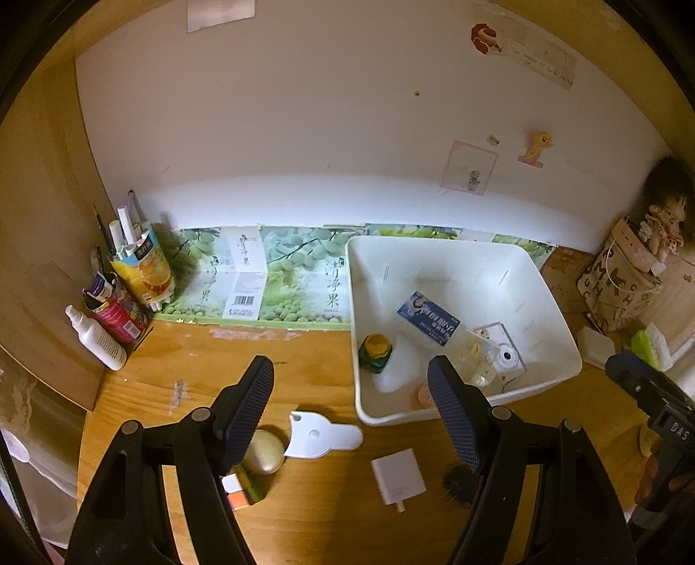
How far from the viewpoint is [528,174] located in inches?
11.52

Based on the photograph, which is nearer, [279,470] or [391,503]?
[391,503]

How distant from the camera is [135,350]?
315mm

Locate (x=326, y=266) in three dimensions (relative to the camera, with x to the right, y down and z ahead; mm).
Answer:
(-34, -40, 426)

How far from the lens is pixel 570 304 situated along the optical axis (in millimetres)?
429

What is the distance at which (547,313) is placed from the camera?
0.327 m

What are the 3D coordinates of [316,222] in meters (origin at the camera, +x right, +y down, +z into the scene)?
(-0.044, -0.095, 0.363)

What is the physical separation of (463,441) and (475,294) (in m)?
0.402

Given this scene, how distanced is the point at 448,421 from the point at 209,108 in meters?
0.356

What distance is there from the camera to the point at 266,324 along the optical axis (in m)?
0.369

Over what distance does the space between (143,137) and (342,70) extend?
267 millimetres

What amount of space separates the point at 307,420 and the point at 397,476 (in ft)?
0.381

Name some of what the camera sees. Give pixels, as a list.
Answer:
- doll (663, 222)

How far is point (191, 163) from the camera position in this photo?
27.7 centimetres

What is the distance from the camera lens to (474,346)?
321mm

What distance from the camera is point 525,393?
0.258 meters

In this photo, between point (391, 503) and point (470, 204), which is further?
point (470, 204)
